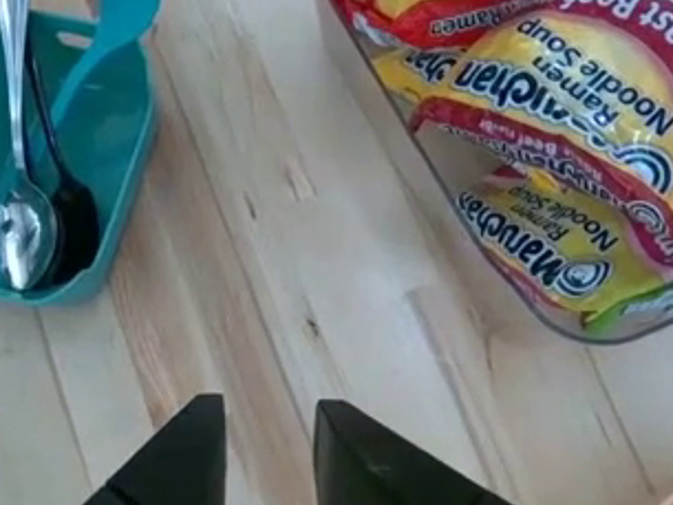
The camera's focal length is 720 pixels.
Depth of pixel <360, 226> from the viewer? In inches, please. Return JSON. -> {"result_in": 16.1}
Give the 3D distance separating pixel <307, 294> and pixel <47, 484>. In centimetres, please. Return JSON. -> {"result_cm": 18.0}
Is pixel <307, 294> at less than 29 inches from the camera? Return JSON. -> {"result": true}
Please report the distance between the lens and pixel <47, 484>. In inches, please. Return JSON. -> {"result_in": 14.6}
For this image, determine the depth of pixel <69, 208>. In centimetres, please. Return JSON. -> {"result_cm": 39.1}
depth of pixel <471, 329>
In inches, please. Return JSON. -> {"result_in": 15.5}
